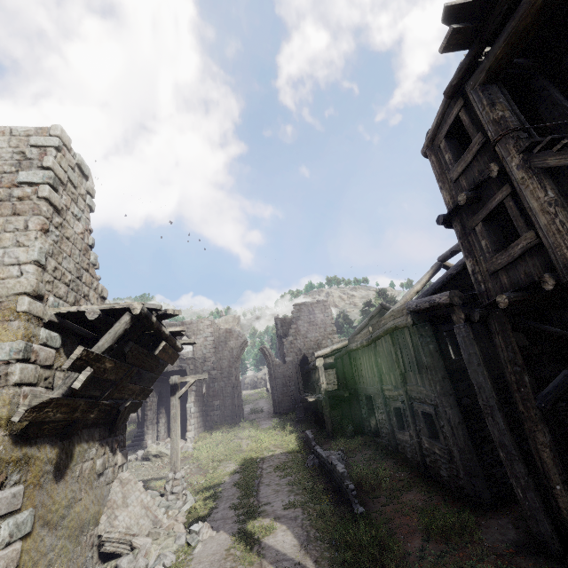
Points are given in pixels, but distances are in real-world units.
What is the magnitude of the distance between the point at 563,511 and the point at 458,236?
6.34 m

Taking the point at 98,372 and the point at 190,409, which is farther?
the point at 190,409

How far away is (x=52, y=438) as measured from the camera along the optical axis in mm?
6137

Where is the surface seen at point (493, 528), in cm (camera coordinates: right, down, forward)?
(494, 575, 668)

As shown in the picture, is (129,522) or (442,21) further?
(129,522)

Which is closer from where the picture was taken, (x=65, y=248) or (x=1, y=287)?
(x=1, y=287)

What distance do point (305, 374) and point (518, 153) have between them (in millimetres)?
31959

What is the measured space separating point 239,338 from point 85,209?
23017mm

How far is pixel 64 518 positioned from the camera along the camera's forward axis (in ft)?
20.5

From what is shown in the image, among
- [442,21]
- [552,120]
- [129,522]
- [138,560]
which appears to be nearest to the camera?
[442,21]

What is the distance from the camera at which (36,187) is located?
6.76m

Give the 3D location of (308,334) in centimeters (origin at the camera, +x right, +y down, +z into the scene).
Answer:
(266, 546, 3091)

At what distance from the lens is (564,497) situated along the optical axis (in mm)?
5754

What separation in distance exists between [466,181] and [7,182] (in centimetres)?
1145

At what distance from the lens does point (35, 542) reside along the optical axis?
5.36 m

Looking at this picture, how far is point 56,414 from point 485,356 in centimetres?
1180

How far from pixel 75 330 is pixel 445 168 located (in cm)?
1107

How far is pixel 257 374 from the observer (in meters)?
75.1

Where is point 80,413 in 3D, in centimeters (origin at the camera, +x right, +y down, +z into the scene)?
(-466, 295, 649)

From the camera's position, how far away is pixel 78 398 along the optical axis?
20.6 feet

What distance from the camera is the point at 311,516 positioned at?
8094 mm

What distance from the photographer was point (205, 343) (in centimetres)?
2922

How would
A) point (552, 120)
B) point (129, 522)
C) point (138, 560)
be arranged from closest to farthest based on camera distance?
point (552, 120) → point (138, 560) → point (129, 522)
